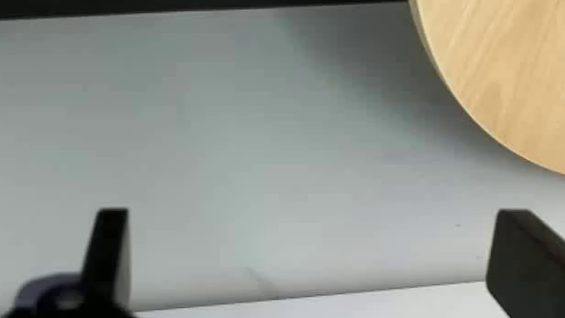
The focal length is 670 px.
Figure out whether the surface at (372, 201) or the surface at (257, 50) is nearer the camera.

the surface at (372, 201)

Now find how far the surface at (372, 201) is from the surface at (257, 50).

approximately 35.5 cm

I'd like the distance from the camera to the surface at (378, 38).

approximately 111.6 cm

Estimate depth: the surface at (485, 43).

approximately 69.0 cm

